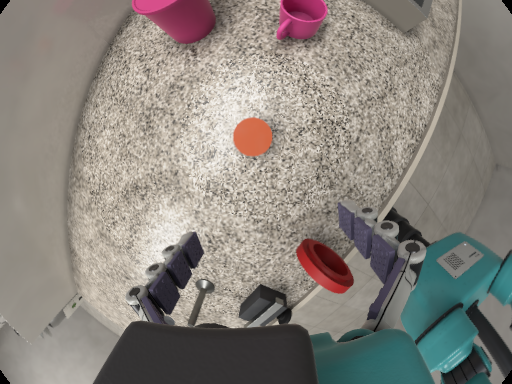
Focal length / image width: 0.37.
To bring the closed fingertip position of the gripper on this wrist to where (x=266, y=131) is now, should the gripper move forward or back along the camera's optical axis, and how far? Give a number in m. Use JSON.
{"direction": "forward", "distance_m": 0.164}

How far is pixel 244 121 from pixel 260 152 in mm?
61

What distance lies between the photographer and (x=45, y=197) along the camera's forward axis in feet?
1.089

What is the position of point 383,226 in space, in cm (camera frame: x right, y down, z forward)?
(7.0, 1.9, 8.5)

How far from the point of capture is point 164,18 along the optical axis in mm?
195

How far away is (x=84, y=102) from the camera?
351mm

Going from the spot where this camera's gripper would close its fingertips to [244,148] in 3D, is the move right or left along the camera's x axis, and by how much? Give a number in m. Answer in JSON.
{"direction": "left", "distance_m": 0.029}

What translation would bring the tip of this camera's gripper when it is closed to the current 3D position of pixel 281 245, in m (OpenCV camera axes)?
(0.053, 0.100, 0.297)

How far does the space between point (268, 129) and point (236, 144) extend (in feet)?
0.201

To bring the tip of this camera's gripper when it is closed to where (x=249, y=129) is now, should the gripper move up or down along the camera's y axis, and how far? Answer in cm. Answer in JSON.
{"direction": "up", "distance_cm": 13.8}

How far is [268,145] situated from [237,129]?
61 millimetres

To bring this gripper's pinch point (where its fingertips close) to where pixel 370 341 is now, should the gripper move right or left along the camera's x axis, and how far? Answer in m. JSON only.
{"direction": "right", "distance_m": 0.016}

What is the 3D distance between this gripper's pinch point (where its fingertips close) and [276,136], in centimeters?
26.9

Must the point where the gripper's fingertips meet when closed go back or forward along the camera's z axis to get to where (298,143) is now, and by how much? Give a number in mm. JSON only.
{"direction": "forward", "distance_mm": 226}

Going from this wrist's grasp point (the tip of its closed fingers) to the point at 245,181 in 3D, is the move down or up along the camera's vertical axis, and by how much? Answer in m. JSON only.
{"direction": "up", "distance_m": 0.053}

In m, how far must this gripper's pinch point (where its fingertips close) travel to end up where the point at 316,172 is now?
0.279

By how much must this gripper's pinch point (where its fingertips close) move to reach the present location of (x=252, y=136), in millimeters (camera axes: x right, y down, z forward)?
(-15, -126, 167)

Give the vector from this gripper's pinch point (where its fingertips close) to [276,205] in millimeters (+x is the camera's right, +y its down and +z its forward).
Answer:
(36, -1, 267)

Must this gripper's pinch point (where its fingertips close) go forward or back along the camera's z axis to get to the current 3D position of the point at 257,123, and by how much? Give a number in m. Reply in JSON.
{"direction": "forward", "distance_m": 0.160}

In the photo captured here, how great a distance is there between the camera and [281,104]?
1.151 feet
